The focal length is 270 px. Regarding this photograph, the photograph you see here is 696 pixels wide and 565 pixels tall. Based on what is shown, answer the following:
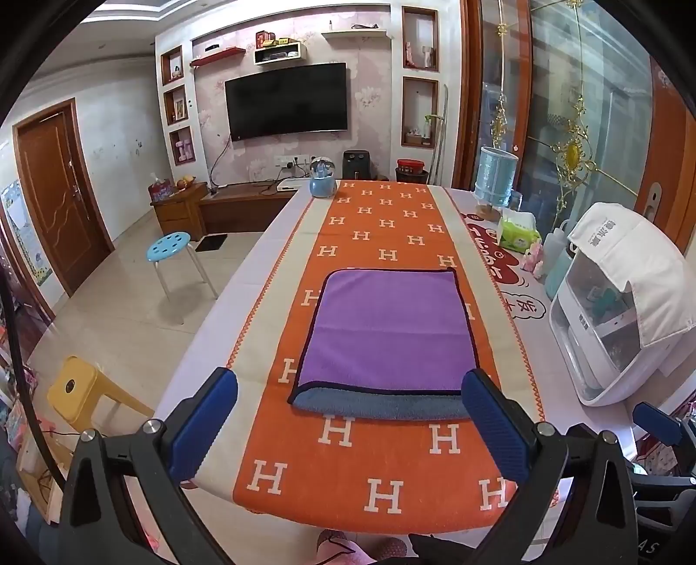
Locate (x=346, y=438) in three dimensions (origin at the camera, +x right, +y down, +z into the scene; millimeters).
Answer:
(0, 194, 322)

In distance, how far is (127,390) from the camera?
3.600ft

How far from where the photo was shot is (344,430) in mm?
332

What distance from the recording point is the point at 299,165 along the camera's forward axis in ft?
7.437

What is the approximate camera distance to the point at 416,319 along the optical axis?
482 mm

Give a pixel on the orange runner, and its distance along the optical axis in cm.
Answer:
(383, 217), 81.4 cm

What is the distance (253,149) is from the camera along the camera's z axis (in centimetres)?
217.9

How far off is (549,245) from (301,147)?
2224 mm

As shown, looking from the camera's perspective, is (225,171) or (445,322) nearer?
(445,322)

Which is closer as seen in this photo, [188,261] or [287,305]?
[287,305]

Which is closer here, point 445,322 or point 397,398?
point 397,398

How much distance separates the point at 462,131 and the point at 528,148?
0.847 meters

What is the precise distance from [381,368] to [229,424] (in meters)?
0.249

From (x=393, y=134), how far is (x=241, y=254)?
63.78 inches

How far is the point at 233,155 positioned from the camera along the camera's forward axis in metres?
2.219

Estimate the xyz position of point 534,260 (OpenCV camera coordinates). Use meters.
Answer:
(0.491, -0.088, 0.568)

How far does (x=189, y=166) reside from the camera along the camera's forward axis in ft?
7.242

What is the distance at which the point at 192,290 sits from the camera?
1747mm

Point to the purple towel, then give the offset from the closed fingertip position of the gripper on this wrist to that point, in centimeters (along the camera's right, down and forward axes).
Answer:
[387, 335], offset (7.2, 3.7, 32.5)
